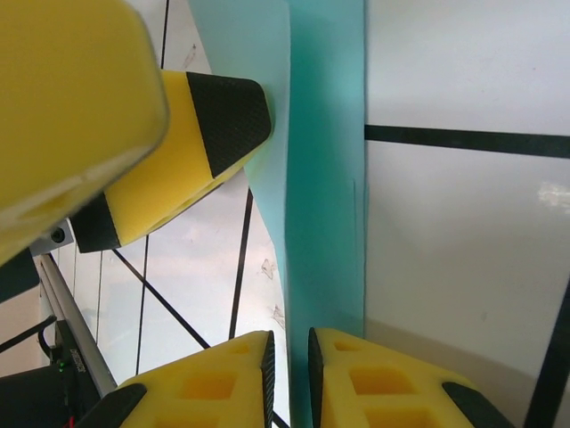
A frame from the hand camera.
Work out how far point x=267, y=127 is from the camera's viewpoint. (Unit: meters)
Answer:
About 0.096 m.
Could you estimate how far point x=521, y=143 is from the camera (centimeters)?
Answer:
Maybe 6.7 cm.
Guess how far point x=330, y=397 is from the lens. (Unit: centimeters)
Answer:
Roughly 6.1 cm from the viewpoint.
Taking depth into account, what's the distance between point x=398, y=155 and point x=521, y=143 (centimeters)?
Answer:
roughly 2.7 cm
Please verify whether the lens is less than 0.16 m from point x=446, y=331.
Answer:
yes
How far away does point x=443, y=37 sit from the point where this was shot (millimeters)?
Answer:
About 79 mm.
